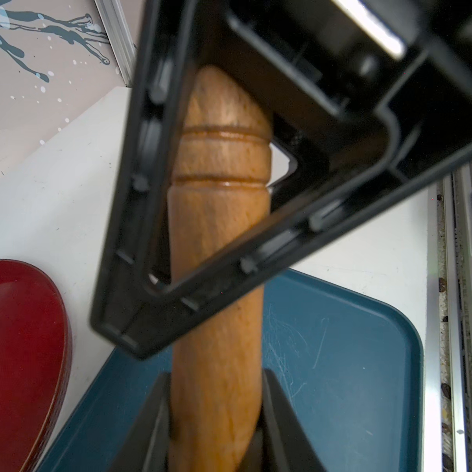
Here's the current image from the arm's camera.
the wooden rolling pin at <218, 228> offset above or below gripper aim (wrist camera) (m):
0.061 up
